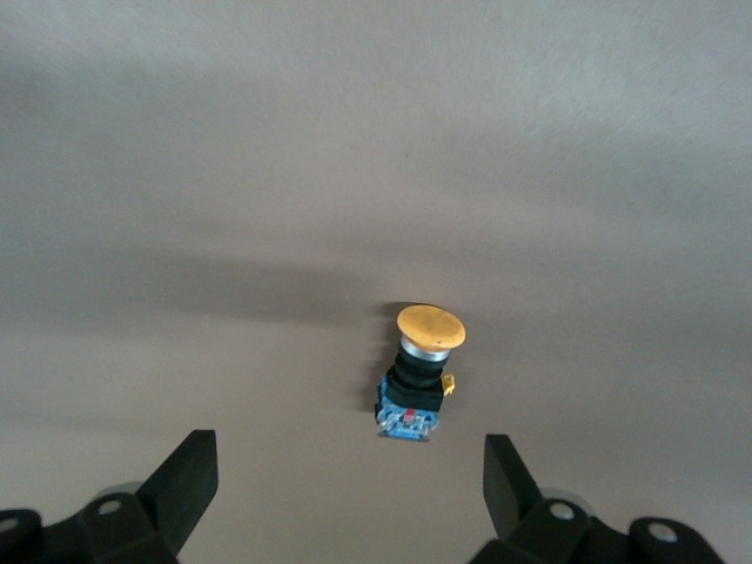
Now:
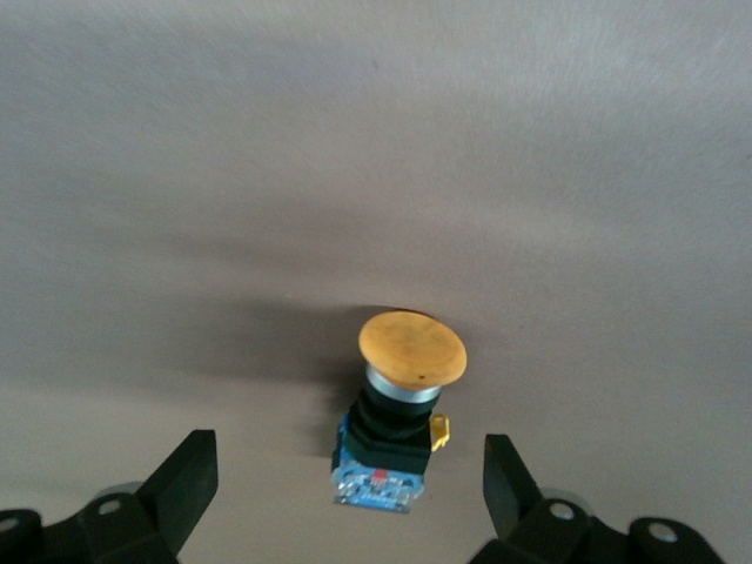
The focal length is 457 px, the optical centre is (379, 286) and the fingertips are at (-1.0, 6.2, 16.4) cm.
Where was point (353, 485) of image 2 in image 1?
[391, 422]
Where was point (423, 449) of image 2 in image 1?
[439, 393]
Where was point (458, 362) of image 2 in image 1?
[461, 335]
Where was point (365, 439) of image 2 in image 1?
[399, 388]
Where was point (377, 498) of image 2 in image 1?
[407, 431]
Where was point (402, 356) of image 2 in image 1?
[425, 330]
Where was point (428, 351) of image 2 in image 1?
[441, 327]
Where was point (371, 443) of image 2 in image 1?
[404, 390]
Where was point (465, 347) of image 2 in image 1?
[466, 326]
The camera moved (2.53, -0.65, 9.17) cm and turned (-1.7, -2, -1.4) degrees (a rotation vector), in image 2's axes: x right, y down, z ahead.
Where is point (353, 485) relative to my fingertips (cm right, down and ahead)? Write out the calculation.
Same point in image 1: (391, 422)
Lens distortion: small
With the camera's turn undone = (391, 422) rotated by (1.7, 2, 1.4) degrees = (404, 408)
Disparity in y = 408 - 485 = -77 px
Pixels from centre = 408 - 286 = 122 px
Depth = (focal length · move down - pixels from centre · move ahead) / disparity = (457 · (-0.65) - 122 · 9.17) / (-77) = (-297.05 - 1118.74) / (-77) = -1415.79 / (-77) = 18.4 cm
Right of the camera = (x - centre x) · depth / focal length = (353 - 379) · 18.4 / 457 = -1.0 cm
Down from the camera = (y - centre y) · depth / focal length = (485 - 286) · 18.4 / 457 = 8.0 cm
Offset = (right, down, depth) - fingertips = (-1.0, 8.0, 18.4) - (-1.0, 6.2, 16.4) = (0.0, 1.8, 2.0) cm
Between the fingers? no
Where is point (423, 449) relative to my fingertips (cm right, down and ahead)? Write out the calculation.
Same point in image 1: (439, 393)
Lens distortion: small
With the camera's turn undone = (439, 393) rotated by (1.7, 2, 1.4) degrees = (452, 381)
Disparity in y = 381 - 449 = -68 px
Pixels from centre = 381 - 286 = 95 px
Depth = (focal length · move down - pixels from centre · move ahead) / disparity = (457 · (-0.65) - 95 · 9.17) / (-68) = (-297.05 - 871.15) / (-68) = -1168.2 / (-68) = 17.2 cm
Right of the camera = (x - centre x) · depth / focal length = (423 - 379) · 17.2 / 457 = 1.7 cm
Down from the camera = (y - centre y) · depth / focal length = (449 - 286) · 17.2 / 457 = 6.1 cm
Offset = (right, down, depth) - fingertips = (1.7, 6.1, 17.2) - (-1.0, 6.2, 16.4) = (2.7, -0.1, 0.8) cm
Between the fingers? maybe
